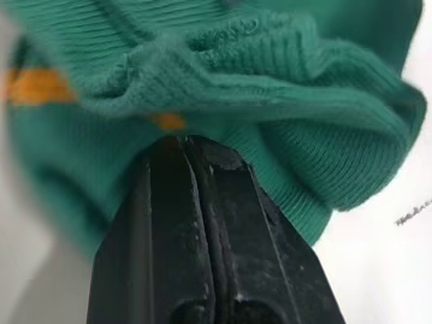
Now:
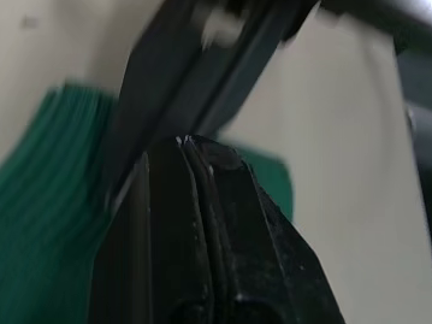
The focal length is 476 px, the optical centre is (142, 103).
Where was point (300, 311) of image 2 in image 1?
on the gripper
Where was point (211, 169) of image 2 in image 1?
on the gripper
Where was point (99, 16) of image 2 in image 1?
out of view
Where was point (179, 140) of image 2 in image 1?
on the gripper
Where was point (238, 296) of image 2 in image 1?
on the gripper
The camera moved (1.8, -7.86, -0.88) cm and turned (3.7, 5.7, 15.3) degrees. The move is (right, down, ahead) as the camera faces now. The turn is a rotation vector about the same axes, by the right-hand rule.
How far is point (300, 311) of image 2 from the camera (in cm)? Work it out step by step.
In image 1: it moves with the camera, so can't triangulate
Estimated depth ~ 5.7 cm
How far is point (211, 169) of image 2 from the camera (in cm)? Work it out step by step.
In image 1: it moves with the camera, so can't triangulate
Estimated depth ~ 7.5 cm
